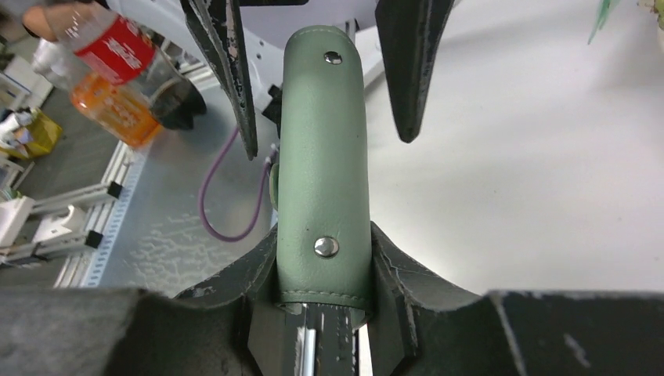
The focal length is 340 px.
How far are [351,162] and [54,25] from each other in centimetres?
63.0

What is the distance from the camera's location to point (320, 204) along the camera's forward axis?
101 millimetres

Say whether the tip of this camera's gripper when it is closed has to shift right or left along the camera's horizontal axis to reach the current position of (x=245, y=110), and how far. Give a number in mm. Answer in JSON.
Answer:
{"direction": "left", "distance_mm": 31}

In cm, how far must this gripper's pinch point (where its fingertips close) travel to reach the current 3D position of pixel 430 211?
28.5

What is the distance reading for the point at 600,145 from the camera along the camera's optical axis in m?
0.36

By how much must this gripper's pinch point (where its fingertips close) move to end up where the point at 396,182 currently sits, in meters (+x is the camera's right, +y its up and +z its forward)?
(0.089, 0.026, 0.295)

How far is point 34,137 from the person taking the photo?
2.79 meters

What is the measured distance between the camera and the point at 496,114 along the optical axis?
435 millimetres

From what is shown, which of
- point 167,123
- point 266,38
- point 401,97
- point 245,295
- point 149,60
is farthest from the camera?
point 167,123

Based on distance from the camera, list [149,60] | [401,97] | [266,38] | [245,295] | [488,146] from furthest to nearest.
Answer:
[149,60]
[488,146]
[266,38]
[401,97]
[245,295]

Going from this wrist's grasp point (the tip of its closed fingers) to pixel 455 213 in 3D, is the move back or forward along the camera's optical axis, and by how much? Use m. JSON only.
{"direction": "forward", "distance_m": 0.243}

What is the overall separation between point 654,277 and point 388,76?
0.32m

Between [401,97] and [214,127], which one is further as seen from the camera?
[214,127]

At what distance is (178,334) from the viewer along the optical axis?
1.81 inches

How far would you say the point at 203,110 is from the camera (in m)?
0.69

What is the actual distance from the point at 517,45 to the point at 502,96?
0.10 meters

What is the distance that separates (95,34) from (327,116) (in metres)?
0.57

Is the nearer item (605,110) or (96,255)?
(605,110)

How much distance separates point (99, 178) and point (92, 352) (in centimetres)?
278.3

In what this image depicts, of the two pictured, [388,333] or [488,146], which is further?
[488,146]

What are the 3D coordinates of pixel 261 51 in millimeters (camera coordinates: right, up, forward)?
(-76, 153, 375)

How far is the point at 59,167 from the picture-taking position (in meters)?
2.68

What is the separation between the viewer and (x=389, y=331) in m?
0.08

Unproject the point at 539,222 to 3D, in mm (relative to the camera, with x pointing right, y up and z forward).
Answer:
(219, -35, 351)

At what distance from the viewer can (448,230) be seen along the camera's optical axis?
0.39 metres

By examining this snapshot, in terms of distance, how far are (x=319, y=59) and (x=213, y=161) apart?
0.54 meters

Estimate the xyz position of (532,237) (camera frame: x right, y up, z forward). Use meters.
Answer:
(0.209, -0.050, 0.348)
